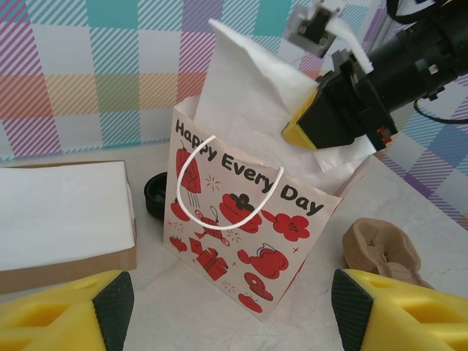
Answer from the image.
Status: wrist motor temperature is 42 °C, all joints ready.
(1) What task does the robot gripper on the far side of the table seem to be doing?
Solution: It seems to be handling the white sheet of material sticking out of a paper gift bag.
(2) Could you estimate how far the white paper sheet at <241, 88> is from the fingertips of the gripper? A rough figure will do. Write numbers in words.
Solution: Nine inches.
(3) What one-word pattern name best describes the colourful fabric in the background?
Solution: Plaid
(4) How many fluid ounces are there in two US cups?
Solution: Two US cups hold 16 US fluid ounces.
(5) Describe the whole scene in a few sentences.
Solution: A decorated paper gift bag with white material sticking out stands on a pale tabletop, and a black and yellow robot gripper reaches toward it from the upper right. A flat box with a white top lies to the left, and a crumpled brown item sits to the right. Colourful patterned fabric hangs behind, and yellow and black gripper fingers show at the bottom corners.
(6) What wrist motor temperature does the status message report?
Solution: The wrist motor temperature is reported as 42 °C.
